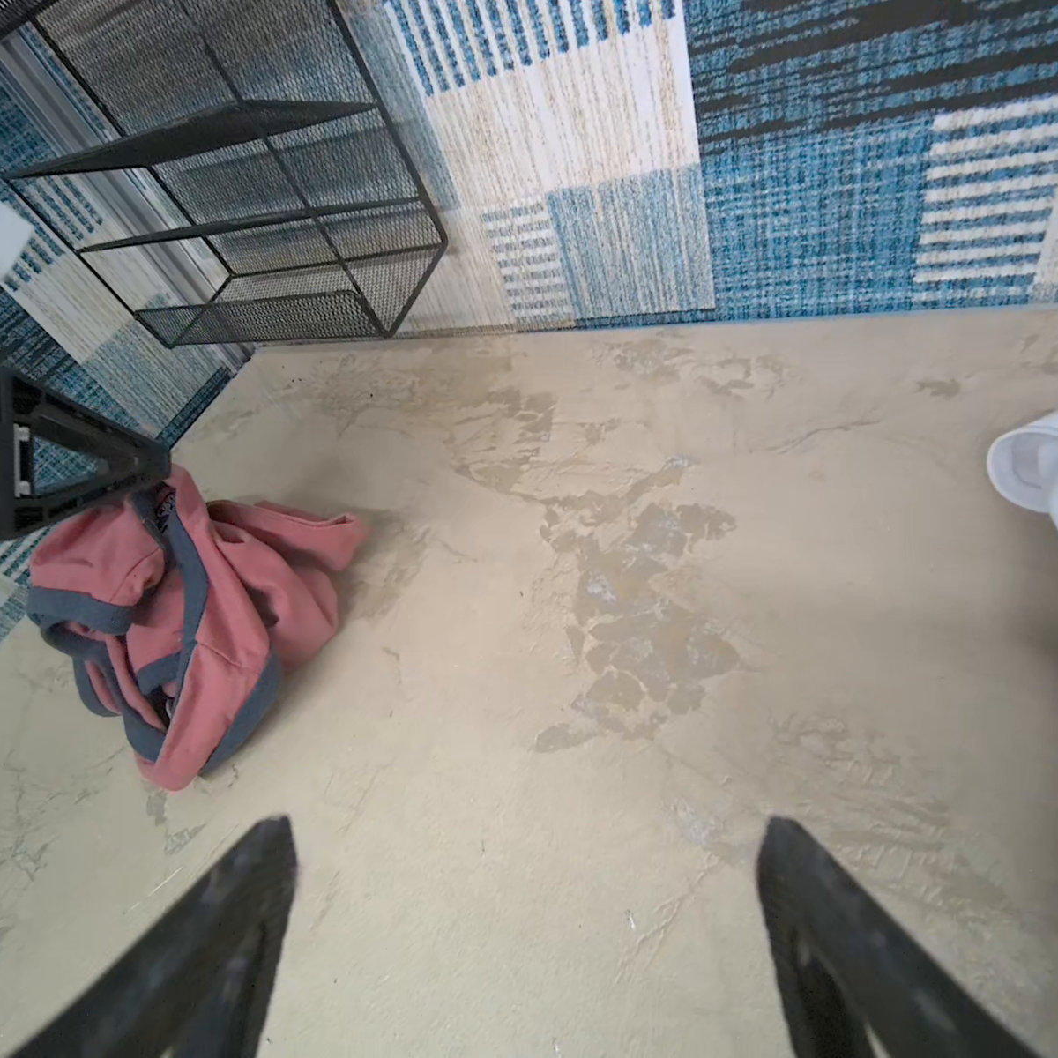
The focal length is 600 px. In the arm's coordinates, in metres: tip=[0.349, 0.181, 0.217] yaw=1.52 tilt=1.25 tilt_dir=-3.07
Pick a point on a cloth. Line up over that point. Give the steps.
Cloth: at (179, 589)
Going straight down, the gripper lands at: (698, 1016)
Error right in the image ~ -0.262 m
Error up in the image ~ 0.197 m
Image right, in the arm's axes = (cos(yaw), sin(yaw)) = (cos(1.52), sin(1.52)) = (0.051, 0.999)
Image up, in the arm's axes = (-sin(yaw), cos(yaw)) = (-0.999, 0.051)
Move = error right * image right + error up * image up = -0.262 * (0.051, 0.999) + 0.197 * (-0.999, 0.051) = (-0.210, -0.252) m
Goal = tip + move = (0.349, 0.181) + (-0.210, -0.252) = (0.139, -0.071) m
Distance to move = sqrt((-0.210)**2 + (-0.252)**2) = 0.328 m
Lined up to begin with (within 0.02 m)? 0.328 >= 0.02, so no
